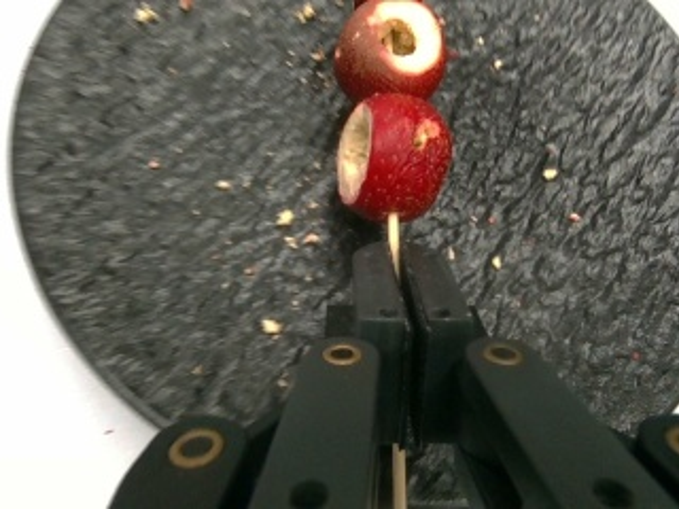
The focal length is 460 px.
1. Hey, can you tell me if the red cored fruit seen at (395, 134) is wider than 12 millimeters?
A. No
B. Yes
B. Yes
2. To bring the black textured plate seen at (189, 100) to the red cored fruit seen at (395, 134), should the robot move it toward the left or the right side of the image?
A. right
B. left
A. right
3. The black textured plate seen at (189, 100) stays put while the red cored fruit seen at (395, 134) is moved to it. Is that move closer to the camera or farther from the camera?
A. farther
B. closer
A. farther
